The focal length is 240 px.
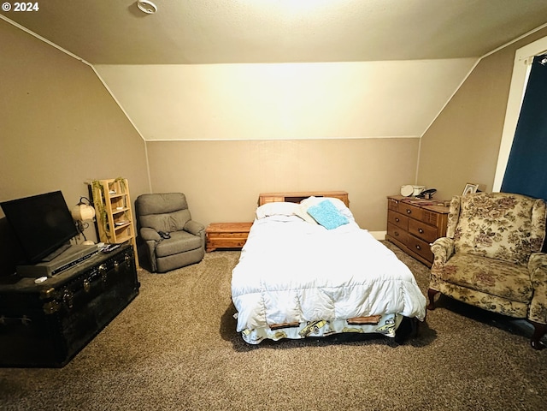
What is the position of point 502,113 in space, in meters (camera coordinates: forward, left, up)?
(2.48, -2.39, 0.96)

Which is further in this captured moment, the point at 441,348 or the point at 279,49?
the point at 279,49

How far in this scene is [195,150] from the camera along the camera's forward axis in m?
3.76

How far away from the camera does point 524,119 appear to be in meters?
2.25

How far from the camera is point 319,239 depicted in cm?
235

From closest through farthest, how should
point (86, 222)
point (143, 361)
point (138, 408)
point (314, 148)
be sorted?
point (138, 408)
point (143, 361)
point (86, 222)
point (314, 148)

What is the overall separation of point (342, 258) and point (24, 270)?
2.36 metres

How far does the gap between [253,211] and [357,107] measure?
223cm

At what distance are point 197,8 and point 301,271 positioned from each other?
6.79 ft

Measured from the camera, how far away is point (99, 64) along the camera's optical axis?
271 centimetres

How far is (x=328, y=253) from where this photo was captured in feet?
6.49

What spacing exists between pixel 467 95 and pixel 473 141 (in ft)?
1.98

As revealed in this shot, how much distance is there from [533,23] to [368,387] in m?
3.21

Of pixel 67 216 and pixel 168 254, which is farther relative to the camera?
pixel 168 254

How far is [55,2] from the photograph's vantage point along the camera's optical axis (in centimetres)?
165

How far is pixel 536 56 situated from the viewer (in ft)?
7.08

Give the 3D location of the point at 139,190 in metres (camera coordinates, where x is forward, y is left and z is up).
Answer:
(3.56, 2.00, 0.22)

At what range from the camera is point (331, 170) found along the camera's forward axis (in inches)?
153

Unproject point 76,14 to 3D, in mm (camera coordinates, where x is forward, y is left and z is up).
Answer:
(1796, 1486, 1440)

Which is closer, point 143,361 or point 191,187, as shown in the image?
point 143,361

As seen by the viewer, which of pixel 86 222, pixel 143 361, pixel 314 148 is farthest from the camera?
pixel 314 148

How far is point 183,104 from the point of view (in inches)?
126

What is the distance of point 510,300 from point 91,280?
127 inches
